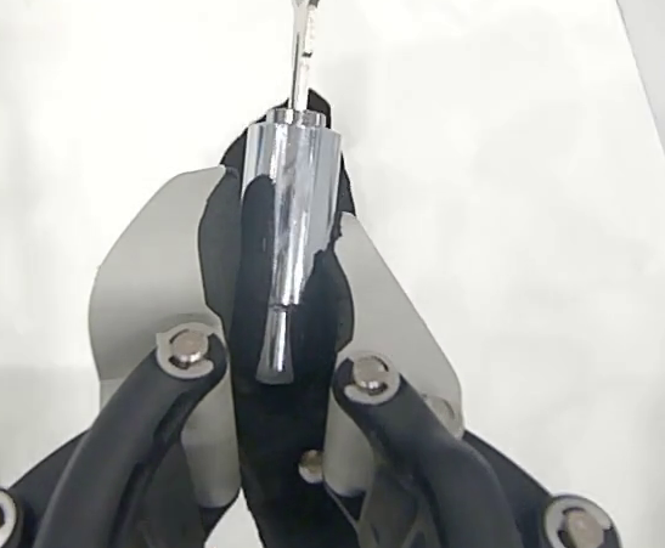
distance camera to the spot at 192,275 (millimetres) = 94
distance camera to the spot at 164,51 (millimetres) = 290
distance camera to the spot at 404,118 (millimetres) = 322
